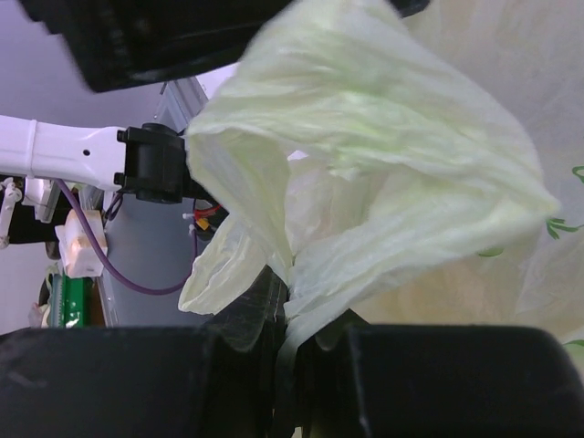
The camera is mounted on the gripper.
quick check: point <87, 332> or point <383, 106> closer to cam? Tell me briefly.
Point <87, 332>, it seems.
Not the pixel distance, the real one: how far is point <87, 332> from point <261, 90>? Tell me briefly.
Best guess: 3.3 inches.
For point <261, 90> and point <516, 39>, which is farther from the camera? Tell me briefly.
The farther one is point <516, 39>.
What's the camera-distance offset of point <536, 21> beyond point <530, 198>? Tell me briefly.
It's 6.1 inches farther away.
